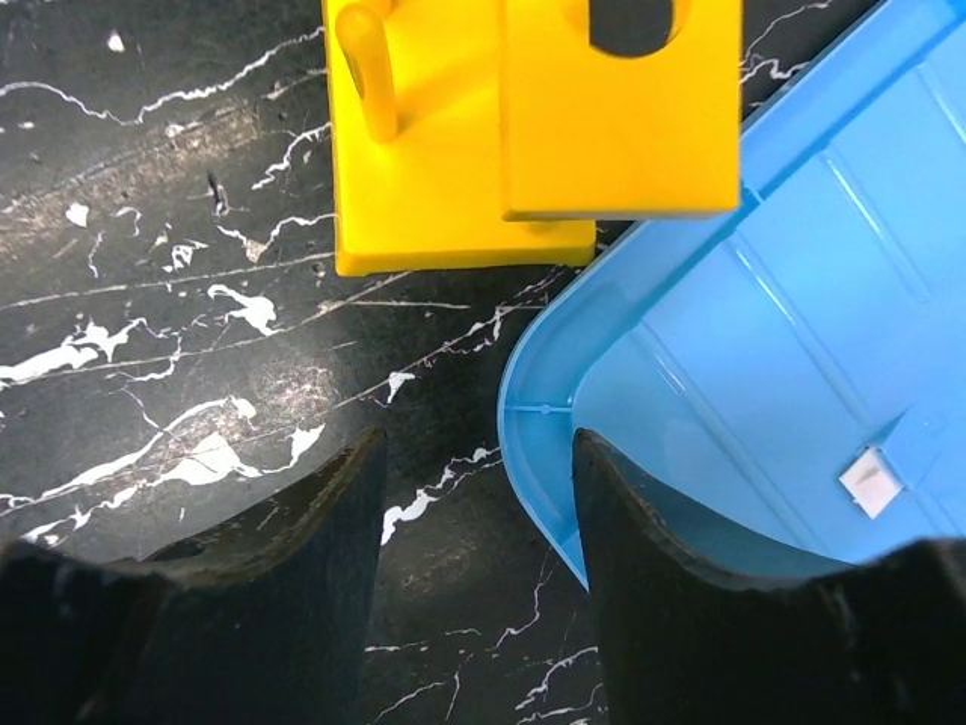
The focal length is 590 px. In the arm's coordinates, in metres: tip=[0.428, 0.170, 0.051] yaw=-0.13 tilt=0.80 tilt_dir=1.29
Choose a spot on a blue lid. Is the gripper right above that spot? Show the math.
Blue lid: at (766, 351)
Where the gripper would land: (464, 420)
Error right in the image ≈ 0.097 m
Error up in the image ≈ 0.021 m
Image right, in the arm's axes = (cos(yaw), sin(yaw)) = (cos(-0.13), sin(-0.13)) = (0.992, -0.130)
Image up, in the arm's axes = (-sin(yaw), cos(yaw)) = (0.130, 0.992)
Move = error right · image right + error up · image up = 0.097 · (0.992, -0.130) + 0.021 · (0.130, 0.992) = (0.099, 0.008) m
New position = tip + move = (0.428, 0.170) + (0.099, 0.008) = (0.527, 0.178) m
Distance to move = √(0.099² + 0.008²) = 0.099 m
Lined up (within 0.02 m)? 0.099 ≥ 0.02, so no
